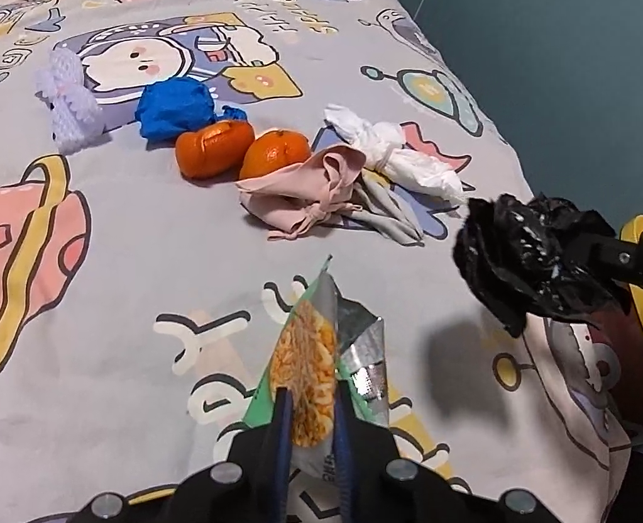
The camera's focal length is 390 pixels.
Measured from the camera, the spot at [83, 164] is 25.3 centimeters away.
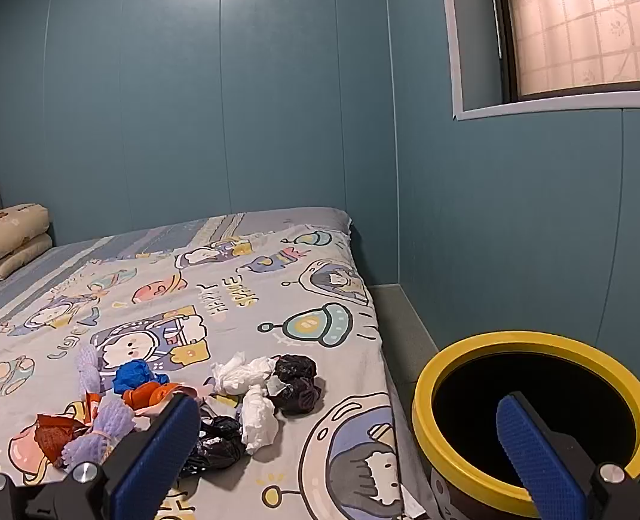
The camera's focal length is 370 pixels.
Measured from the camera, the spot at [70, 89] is 162.2 centimeters away.
